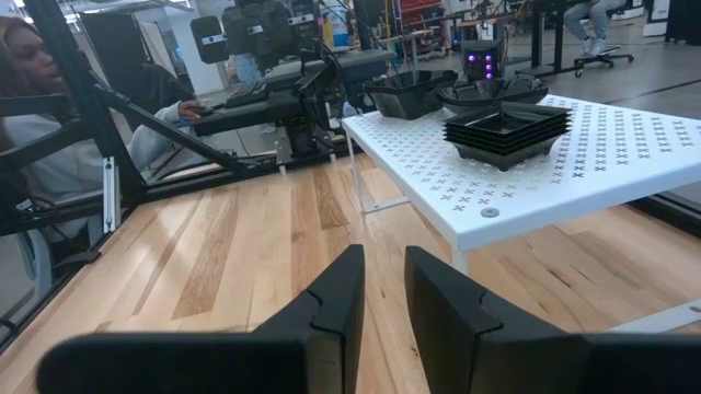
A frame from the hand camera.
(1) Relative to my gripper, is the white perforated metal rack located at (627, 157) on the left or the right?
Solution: Right.
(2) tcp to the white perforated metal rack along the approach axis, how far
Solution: About 0.127 meters.
